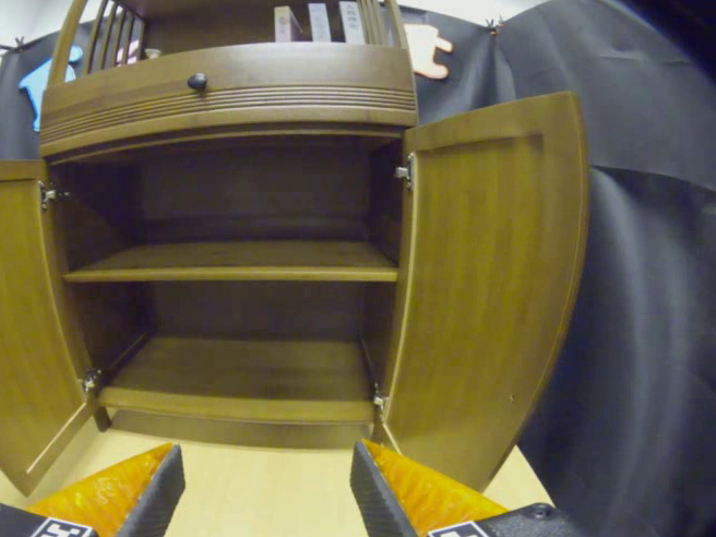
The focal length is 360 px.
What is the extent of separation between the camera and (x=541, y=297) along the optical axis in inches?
9.21

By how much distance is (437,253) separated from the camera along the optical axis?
0.405m

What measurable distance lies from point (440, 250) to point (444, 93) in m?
0.871

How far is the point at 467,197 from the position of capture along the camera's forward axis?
33.3 cm

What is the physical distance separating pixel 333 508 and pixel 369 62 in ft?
2.451

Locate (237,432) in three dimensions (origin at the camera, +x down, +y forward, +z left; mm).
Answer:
(365, 580, 224)

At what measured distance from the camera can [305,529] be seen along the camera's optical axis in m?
0.369

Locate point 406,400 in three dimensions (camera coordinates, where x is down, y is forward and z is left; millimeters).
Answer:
(209, 469, -78)

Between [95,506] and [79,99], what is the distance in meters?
0.578

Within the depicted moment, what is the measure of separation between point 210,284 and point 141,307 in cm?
19.4

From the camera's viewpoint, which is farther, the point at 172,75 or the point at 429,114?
the point at 429,114

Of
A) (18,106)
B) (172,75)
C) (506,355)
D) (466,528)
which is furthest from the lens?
(18,106)

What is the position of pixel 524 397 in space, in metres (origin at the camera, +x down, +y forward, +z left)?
(0.106, 0.237, -0.139)

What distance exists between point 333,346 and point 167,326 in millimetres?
424

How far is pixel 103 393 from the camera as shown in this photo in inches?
19.07

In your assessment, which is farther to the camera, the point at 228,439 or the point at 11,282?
the point at 228,439

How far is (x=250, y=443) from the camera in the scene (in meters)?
0.553

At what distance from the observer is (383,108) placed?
1.405 ft

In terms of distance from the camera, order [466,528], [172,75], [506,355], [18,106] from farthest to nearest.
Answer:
[18,106] → [172,75] → [506,355] → [466,528]

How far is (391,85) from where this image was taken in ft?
1.386

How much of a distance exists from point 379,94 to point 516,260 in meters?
0.314

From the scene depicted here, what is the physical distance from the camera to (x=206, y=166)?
0.696 m

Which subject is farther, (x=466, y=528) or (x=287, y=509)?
(x=287, y=509)
